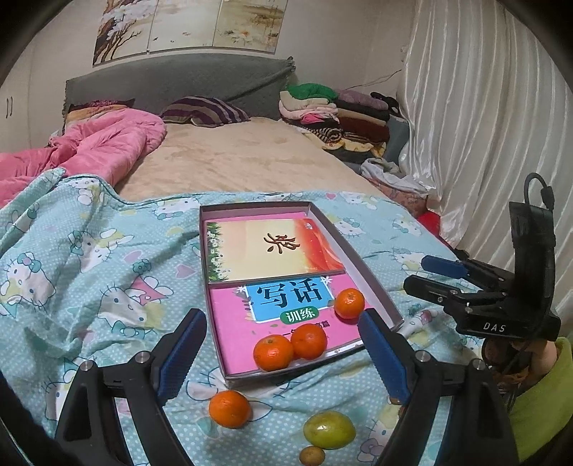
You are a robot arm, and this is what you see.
[request] Need to know the nearer one: the point at column 360, row 408 or the point at column 331, row 311.
[reply] the point at column 360, row 408
[request] What's the camera depth reading for the point at column 447, row 113?
[reply] 1.029 metres
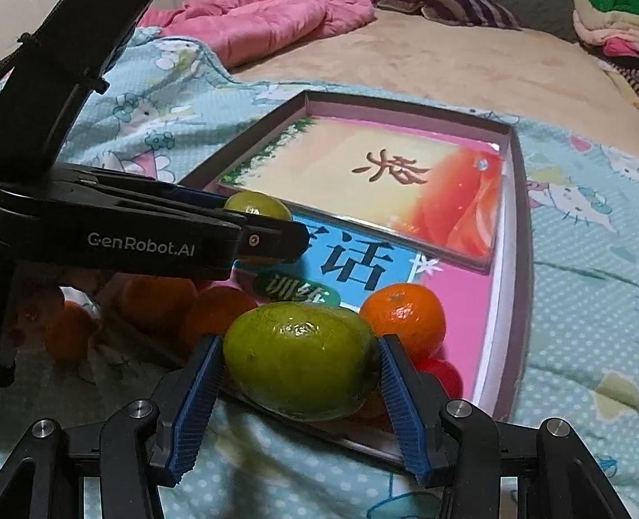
[request] Need to know the nearer one: the point at column 497, row 104 or the point at column 32, row 117.
[reply] the point at column 32, row 117
[request] What's the camera depth reading for the point at column 534, row 1?
[reply] 1.107 metres
